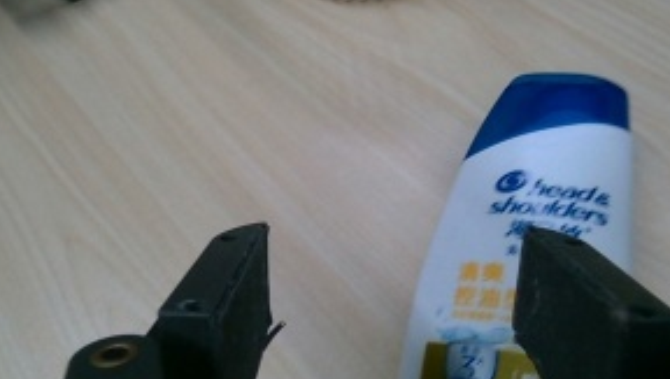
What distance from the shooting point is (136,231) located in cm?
20.5

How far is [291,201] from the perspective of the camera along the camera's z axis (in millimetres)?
202

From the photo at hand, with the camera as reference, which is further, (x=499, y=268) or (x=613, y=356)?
(x=499, y=268)

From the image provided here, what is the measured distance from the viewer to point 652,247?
17.0 centimetres

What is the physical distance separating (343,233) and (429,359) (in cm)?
6.6

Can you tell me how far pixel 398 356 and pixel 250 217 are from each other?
0.079 metres

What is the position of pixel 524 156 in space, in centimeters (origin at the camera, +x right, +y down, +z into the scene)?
(5.9, -1.0, 15.6)

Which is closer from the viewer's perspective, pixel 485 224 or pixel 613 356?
pixel 613 356

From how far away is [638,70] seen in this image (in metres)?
0.208

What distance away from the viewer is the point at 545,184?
0.149 m

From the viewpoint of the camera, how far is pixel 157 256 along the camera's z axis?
198mm

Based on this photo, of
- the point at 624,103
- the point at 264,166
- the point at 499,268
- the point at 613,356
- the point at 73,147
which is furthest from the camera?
the point at 73,147

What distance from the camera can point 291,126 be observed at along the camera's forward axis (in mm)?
220

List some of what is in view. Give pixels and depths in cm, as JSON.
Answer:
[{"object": "blue cap", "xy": [554, 103], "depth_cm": 16.5}]

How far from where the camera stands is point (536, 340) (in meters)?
0.090

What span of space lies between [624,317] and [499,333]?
0.223 ft

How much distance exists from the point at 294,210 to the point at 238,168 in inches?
1.29

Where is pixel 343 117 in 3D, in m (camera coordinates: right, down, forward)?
(0.003, -0.030, 0.219)
